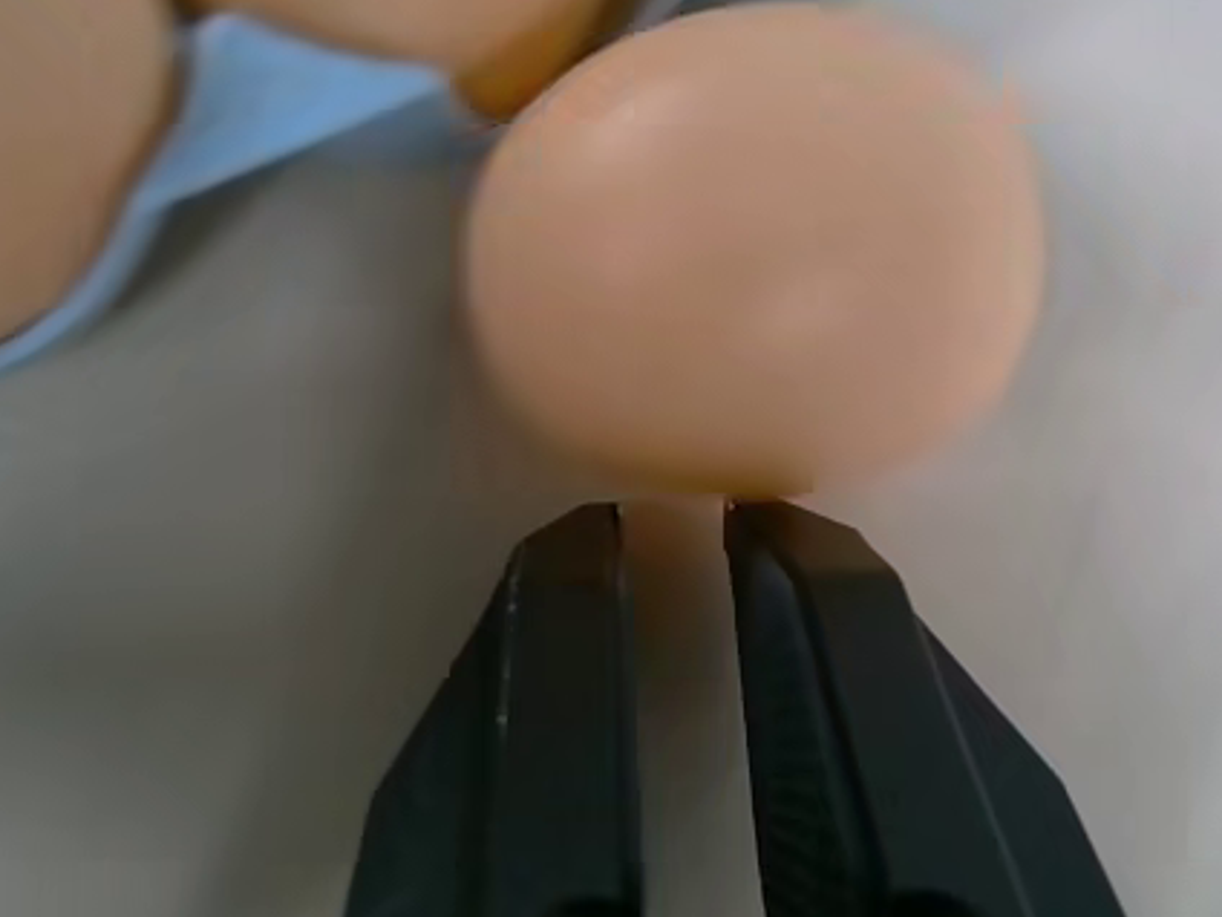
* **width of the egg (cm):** 4.7
